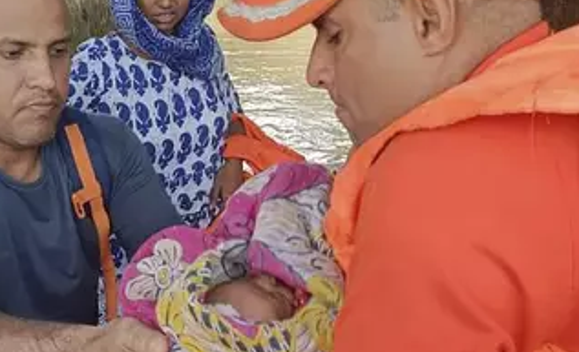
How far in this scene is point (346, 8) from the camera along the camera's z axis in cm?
119

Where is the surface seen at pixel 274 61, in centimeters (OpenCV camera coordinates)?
(-22, -171, 1306)

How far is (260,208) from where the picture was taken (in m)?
1.53

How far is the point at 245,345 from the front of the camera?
1216 mm

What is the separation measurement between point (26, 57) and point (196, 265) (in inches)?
28.4

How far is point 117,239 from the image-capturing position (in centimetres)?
219

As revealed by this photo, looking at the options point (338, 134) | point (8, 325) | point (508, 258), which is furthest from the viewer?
point (338, 134)

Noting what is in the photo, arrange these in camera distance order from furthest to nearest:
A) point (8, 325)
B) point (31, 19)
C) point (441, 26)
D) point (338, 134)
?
point (338, 134)
point (31, 19)
point (8, 325)
point (441, 26)

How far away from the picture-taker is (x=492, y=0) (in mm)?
1139

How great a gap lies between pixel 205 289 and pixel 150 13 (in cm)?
194

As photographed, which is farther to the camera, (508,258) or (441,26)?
(441,26)

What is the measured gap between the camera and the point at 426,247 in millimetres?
934

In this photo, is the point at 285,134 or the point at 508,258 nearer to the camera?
the point at 508,258

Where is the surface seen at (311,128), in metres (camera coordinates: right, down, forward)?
(0.23, -0.49, 9.10)

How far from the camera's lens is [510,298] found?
3.06 feet

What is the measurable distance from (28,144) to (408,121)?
3.57 ft

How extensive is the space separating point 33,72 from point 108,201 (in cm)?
34

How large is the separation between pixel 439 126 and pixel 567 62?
0.17 metres

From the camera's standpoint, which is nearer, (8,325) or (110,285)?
(8,325)

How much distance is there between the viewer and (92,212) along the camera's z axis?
6.42 feet

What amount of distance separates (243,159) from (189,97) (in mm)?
301

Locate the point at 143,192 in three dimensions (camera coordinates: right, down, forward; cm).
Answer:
(-33, 4, 203)

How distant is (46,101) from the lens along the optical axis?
1.85m
